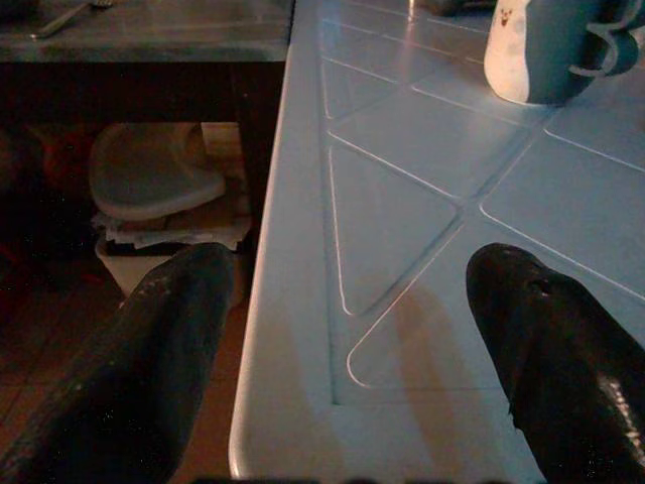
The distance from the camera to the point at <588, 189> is 21.3 centimeters.
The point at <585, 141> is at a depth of 25.6 centimeters.
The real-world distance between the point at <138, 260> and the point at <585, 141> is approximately 87.1 centimeters.
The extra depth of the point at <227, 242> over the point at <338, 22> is 39.8 centimeters.
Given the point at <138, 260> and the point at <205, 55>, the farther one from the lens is the point at <138, 260>.
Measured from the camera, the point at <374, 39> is 43.4 centimeters away.
